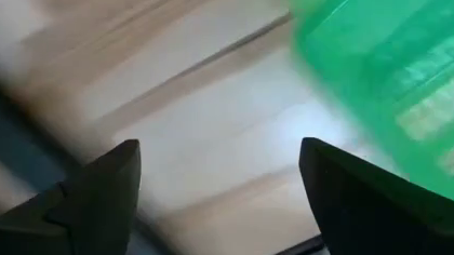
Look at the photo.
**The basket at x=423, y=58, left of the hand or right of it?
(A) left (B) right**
(B) right

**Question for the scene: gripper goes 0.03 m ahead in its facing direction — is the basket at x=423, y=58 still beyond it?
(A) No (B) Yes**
(B) Yes

